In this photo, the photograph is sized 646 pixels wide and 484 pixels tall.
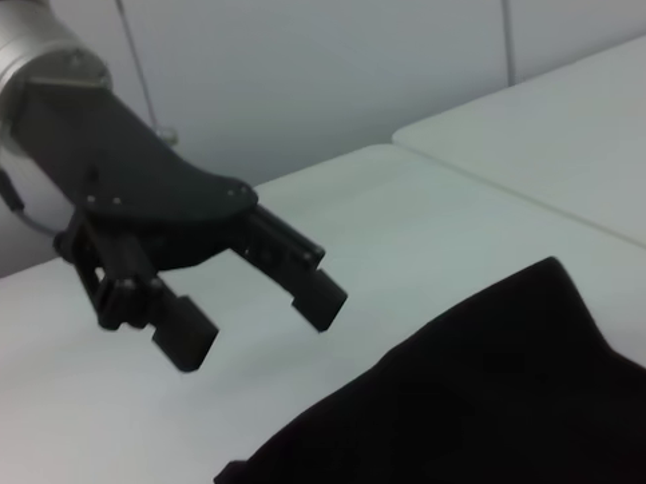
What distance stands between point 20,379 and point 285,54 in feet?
1.344

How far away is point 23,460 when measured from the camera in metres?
0.479

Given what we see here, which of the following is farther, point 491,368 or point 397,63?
point 397,63

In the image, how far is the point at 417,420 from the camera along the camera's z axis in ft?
1.391

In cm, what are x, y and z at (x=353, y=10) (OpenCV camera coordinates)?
(3.1, -23.6, 81.7)

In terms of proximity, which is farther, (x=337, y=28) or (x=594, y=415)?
(x=337, y=28)

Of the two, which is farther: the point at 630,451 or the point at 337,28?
the point at 337,28

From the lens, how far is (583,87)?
852 mm

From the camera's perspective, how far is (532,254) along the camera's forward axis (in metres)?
0.566

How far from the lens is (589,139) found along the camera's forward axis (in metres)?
0.727

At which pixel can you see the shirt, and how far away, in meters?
(519, 429), 0.410 meters

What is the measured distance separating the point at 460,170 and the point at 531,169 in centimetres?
6.5

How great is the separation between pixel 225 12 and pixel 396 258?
0.320m

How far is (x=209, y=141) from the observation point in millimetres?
811

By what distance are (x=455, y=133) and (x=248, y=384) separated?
0.414 meters

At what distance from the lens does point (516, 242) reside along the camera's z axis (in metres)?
0.587

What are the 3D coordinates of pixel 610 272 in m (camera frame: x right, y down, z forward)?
(0.186, 0.019, 0.527)

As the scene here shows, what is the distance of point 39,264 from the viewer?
77.8cm
